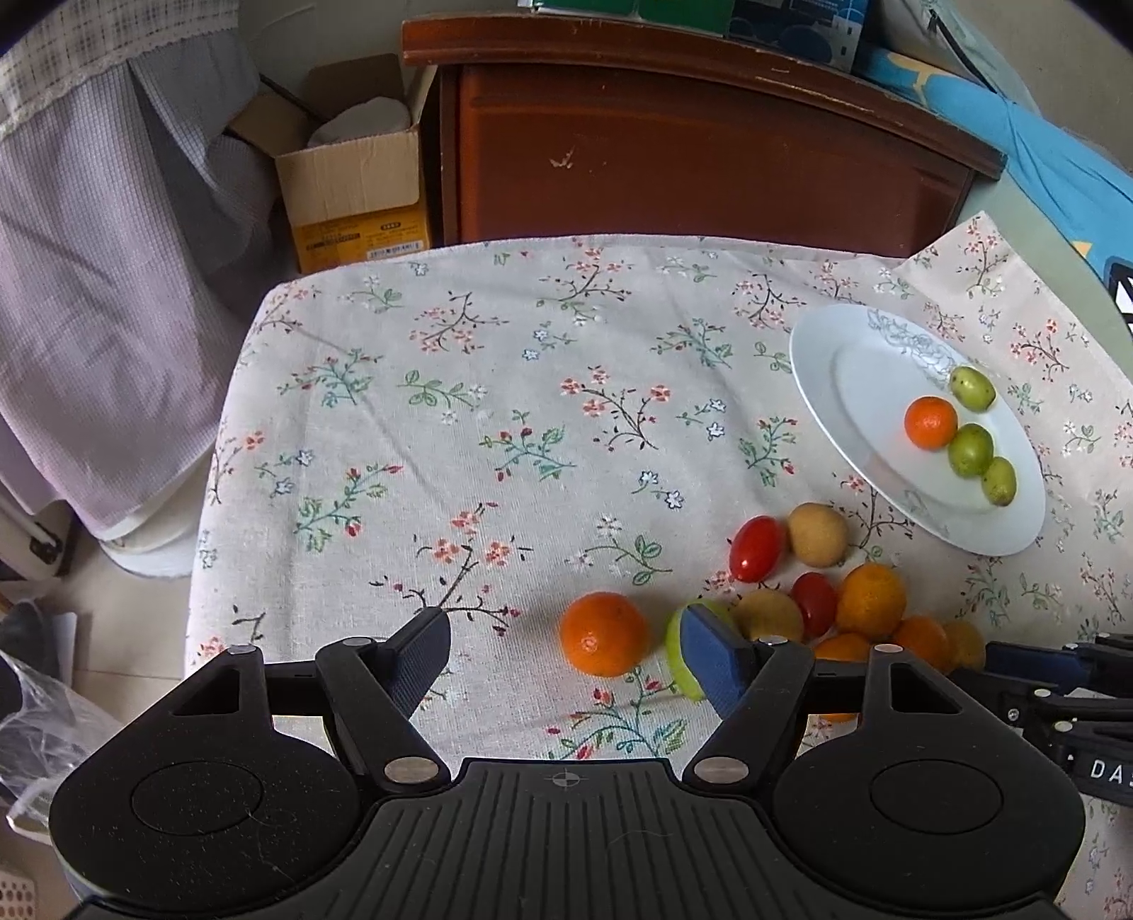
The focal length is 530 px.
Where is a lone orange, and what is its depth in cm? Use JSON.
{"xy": [605, 635], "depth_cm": 16.6}
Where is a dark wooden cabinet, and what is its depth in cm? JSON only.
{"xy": [692, 156], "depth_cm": 29.4}
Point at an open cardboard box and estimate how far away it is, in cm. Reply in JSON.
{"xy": [355, 183], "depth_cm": 36.4}
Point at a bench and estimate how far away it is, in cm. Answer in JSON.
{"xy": [497, 395], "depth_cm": 25.6}
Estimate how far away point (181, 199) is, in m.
0.276
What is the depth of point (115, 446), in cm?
34.6
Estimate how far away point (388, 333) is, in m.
0.279
